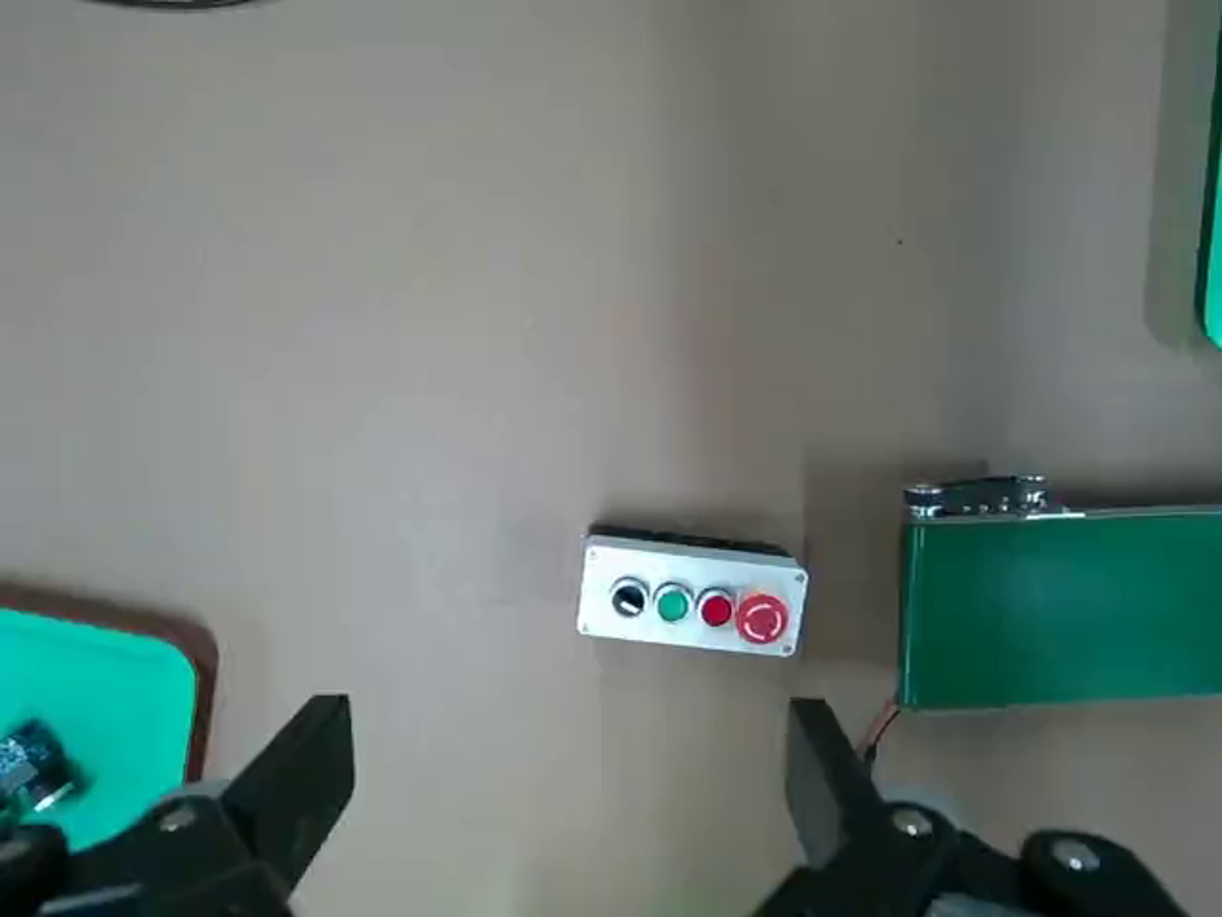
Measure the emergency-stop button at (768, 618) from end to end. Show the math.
True span ≈ 3.9 cm
Opposite edges: (736, 618), (787, 618)
Span in the image = 787 - 736 = 51 px
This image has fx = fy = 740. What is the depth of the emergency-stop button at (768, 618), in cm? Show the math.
Distance = focal length * true span / span in the image = 740 * 3.9 / 51 = 56.6 cm
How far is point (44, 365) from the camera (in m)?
0.59
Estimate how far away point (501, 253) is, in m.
0.58
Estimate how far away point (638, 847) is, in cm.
67.4
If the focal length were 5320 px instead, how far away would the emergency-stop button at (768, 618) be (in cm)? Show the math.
Distance = focal length * true span / span in the image = 5320 * 3.9 / 51 = 406.8 cm
